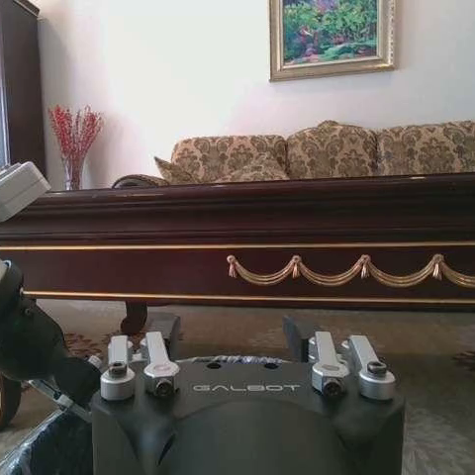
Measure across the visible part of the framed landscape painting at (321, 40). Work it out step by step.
True size: about 77.6 cm
Edges: (271, 40), (394, 40)
Apparent size = 394 - 271 = 123 px
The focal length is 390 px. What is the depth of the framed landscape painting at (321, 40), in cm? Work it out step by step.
Depth = focal length * true size / apparent size = 390 * 77.6 / 123 = 246.0 cm
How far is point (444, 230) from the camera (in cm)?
59.0
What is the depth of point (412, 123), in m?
2.465
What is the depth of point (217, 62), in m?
2.710
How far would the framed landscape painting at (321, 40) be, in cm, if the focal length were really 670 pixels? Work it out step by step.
Depth = focal length * true size / apparent size = 670 * 77.6 / 123 = 422.7 cm
